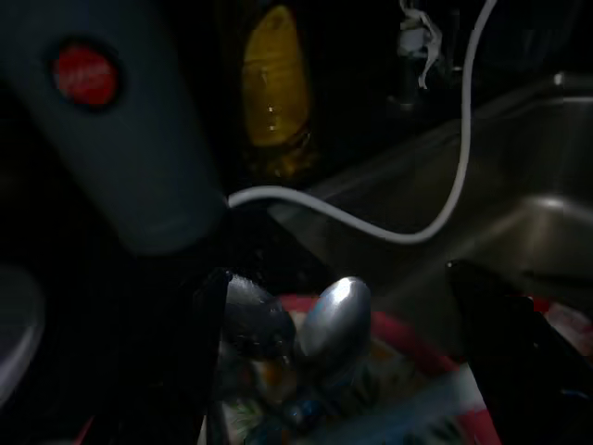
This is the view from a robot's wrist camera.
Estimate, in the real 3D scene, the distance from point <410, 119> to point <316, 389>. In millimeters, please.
~368 mm.
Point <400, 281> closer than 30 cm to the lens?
No.
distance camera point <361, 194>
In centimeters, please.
~41.3 cm.
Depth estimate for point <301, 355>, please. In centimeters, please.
~18.3 cm.
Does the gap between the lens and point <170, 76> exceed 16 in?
No.
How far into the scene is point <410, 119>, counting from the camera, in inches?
~18.2 in.
